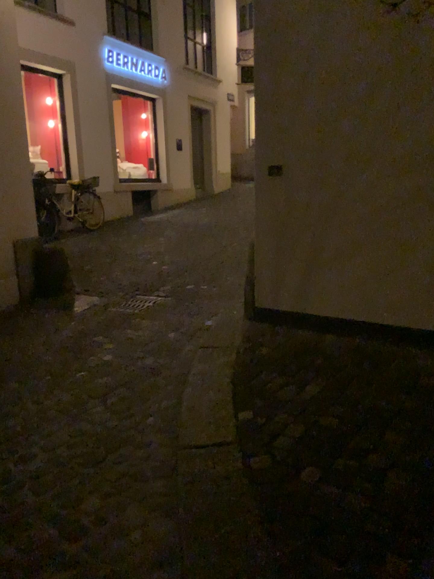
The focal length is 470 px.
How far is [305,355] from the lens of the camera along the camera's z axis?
10.0 ft

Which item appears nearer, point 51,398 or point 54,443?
point 54,443

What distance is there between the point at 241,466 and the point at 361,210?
1.95 metres

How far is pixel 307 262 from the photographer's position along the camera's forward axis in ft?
11.4

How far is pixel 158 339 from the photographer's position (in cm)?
363

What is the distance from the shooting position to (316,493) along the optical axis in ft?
5.81

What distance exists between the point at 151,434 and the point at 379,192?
2.07 metres

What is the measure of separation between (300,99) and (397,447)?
2.35 meters

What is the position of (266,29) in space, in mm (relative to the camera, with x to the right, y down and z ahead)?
(348, -1742, 3256)

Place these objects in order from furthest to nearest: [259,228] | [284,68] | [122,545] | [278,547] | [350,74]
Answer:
[259,228], [284,68], [350,74], [122,545], [278,547]

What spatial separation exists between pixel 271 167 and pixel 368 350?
1465 millimetres

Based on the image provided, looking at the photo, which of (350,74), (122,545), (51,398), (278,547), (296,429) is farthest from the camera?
(350,74)

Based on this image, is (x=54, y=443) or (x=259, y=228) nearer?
(x=54, y=443)

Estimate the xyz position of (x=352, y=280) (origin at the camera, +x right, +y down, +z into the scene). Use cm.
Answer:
(95, -2, 331)

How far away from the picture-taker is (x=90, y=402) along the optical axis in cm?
273

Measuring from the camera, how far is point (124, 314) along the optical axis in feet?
14.2

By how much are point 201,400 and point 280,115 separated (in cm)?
206

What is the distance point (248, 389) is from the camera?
264cm

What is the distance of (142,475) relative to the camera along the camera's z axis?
2.08m

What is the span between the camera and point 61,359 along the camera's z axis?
3.40 meters

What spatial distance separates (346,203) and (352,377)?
121cm

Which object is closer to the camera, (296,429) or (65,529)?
(65,529)

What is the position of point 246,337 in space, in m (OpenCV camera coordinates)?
(0.22, 0.39, 3.45)
